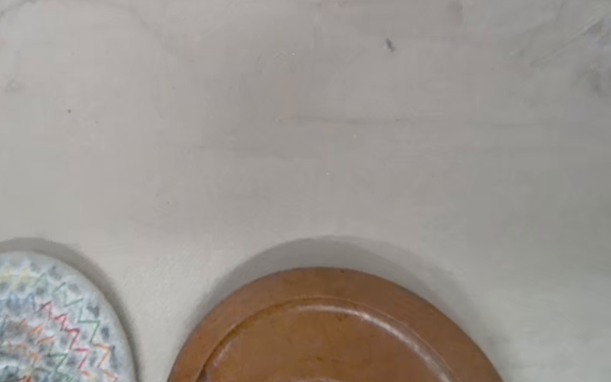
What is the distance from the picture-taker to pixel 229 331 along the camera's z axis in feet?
0.57

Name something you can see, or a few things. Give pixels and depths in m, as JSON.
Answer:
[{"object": "end brown coaster", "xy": [393, 362], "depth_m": 0.174}]

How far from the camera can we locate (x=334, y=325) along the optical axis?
0.17m

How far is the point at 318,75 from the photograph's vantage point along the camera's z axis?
0.20 m

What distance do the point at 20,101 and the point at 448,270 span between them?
0.17m

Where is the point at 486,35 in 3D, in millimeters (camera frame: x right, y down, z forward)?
(60, -52, 199)

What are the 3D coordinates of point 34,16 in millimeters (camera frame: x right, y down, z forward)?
(-119, -73, 202)

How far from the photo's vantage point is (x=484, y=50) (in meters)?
0.20

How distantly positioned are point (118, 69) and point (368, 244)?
0.379 feet

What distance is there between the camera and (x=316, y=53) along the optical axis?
0.20 metres

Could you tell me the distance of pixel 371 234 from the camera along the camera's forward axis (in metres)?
0.19

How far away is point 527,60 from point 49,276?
184 millimetres

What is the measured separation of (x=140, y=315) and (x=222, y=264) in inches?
1.41

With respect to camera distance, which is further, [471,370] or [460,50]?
[460,50]

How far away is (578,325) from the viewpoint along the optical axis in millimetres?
186

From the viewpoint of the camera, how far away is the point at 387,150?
0.633ft

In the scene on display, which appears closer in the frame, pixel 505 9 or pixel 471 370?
pixel 471 370
